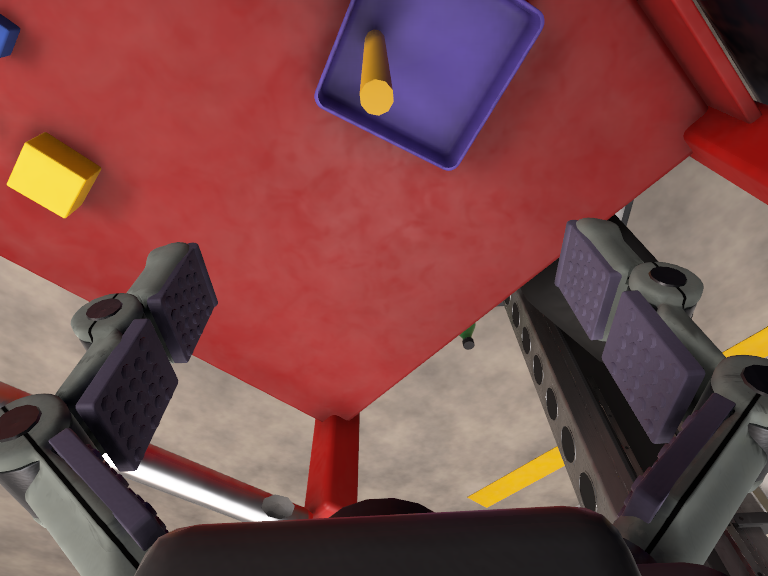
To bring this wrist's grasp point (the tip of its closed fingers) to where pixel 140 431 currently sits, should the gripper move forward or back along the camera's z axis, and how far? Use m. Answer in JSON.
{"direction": "back", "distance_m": 0.040}

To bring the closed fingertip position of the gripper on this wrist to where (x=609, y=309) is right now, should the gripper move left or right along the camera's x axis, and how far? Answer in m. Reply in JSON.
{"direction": "right", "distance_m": 0.057}

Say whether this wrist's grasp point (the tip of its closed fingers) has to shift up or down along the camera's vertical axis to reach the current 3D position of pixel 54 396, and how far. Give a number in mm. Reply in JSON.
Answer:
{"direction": "down", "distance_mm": 29}

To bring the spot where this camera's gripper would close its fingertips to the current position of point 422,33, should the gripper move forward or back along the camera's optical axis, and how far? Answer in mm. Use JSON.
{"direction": "forward", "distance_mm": 216}

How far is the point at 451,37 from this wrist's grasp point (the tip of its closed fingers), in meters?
0.293

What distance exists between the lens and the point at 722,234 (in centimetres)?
143.1

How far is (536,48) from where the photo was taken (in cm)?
36.7

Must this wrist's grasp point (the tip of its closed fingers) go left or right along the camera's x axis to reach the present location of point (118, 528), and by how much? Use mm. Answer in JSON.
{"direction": "left", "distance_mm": 40}

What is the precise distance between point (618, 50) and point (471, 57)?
0.119 m

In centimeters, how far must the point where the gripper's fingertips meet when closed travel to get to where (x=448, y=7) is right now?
29.4

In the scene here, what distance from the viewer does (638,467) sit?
66.9 centimetres

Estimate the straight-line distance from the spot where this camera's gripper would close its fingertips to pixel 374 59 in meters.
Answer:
0.157

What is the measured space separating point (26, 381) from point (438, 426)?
1.624 metres

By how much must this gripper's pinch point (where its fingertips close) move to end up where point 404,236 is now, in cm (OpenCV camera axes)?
(2.1, -4.4, 32.5)

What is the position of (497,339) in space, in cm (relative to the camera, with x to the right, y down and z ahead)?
(41.3, 18.8, 167.0)

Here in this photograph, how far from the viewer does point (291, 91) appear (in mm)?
382

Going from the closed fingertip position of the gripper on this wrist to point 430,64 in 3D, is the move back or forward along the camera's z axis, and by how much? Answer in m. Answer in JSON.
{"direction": "forward", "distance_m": 0.229}

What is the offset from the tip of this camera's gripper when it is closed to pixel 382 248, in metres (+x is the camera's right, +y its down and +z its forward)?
(-0.001, -0.032, 0.332)

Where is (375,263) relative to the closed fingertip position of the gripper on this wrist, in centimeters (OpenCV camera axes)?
(-0.9, -1.8, 34.3)

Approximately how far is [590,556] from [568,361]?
89.8cm
